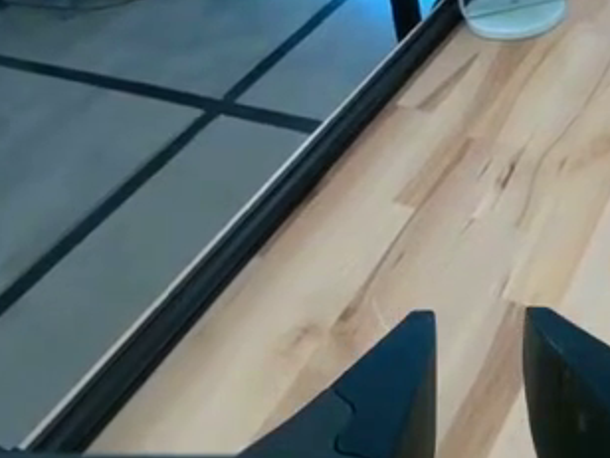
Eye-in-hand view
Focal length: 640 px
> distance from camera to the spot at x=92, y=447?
0.42 m from the camera.
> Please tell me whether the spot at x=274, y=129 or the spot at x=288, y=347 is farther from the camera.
The spot at x=274, y=129 is further.
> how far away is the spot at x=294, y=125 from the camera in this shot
2.11 m, roughly.
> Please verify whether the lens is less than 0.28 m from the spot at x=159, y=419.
No.
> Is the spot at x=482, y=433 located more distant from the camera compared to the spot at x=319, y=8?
No.
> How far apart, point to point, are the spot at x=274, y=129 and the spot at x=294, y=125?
The distance is about 0.07 m.
